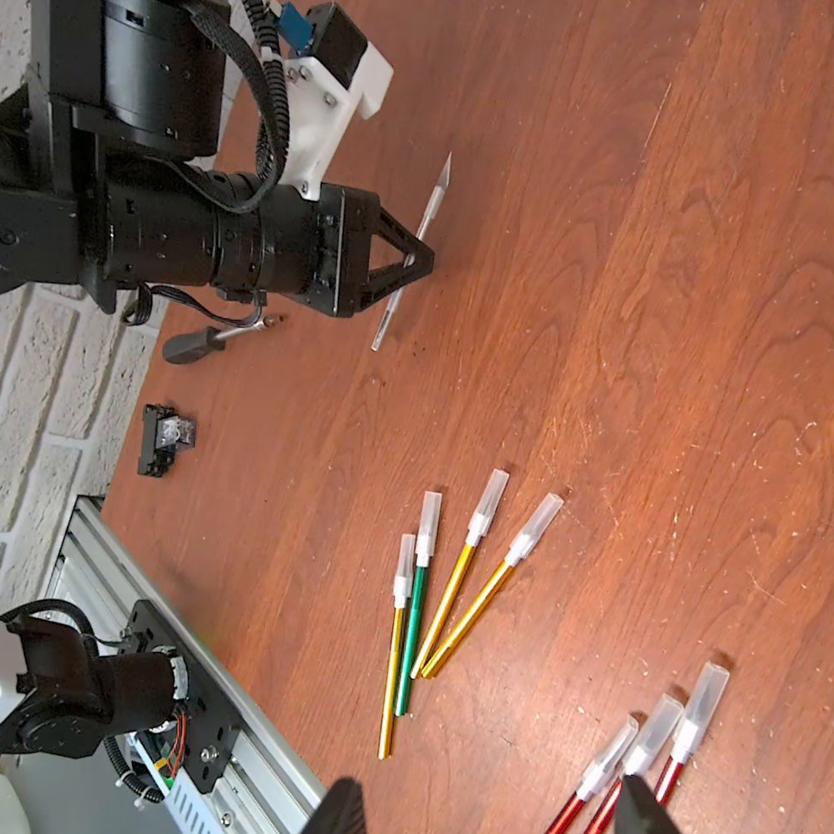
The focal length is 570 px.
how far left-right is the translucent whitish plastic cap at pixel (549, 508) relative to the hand Just about 32 millimeters to the right.
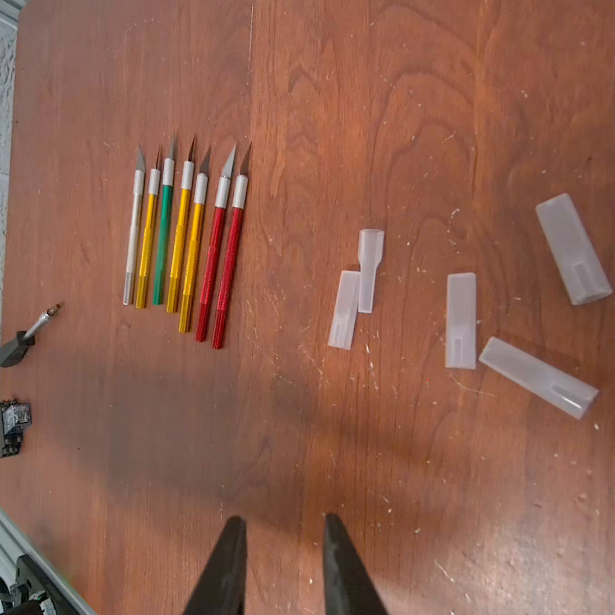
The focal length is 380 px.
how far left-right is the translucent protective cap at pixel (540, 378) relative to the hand Just about 101 millimeters to the right.
